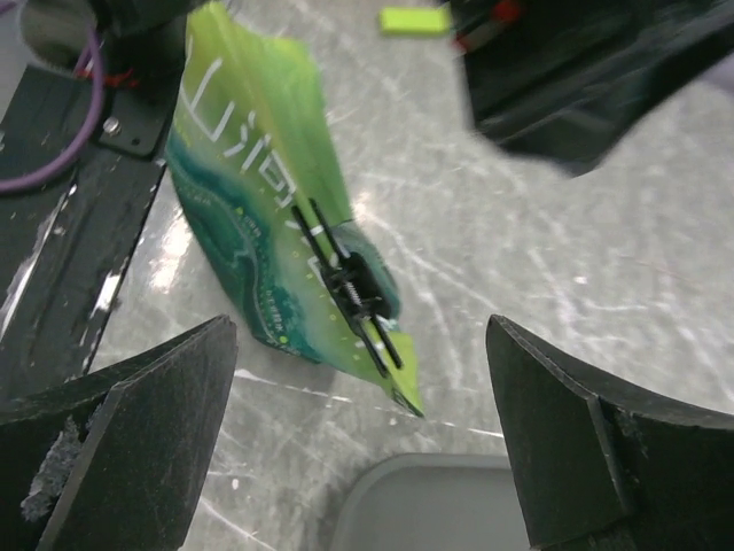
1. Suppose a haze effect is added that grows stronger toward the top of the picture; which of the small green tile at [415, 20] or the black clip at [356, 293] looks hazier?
The small green tile
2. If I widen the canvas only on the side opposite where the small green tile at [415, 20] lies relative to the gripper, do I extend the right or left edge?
Left
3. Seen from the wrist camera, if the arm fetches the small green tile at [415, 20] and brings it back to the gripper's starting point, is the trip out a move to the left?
No
